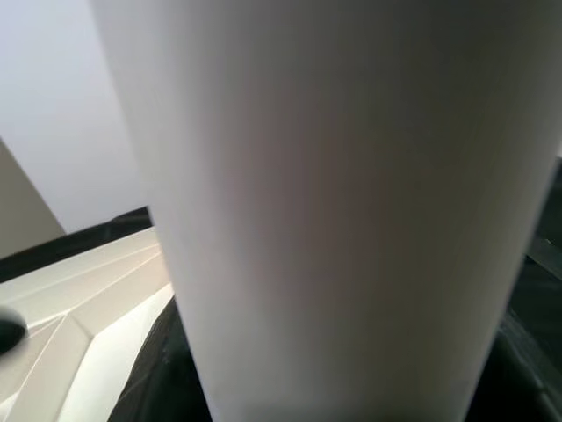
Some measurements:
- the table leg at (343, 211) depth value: 4 cm
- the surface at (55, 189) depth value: 53 cm
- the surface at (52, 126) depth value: 50 cm
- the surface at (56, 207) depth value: 54 cm
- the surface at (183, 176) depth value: 5 cm
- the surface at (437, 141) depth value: 4 cm
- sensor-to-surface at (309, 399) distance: 6 cm
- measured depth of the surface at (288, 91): 4 cm
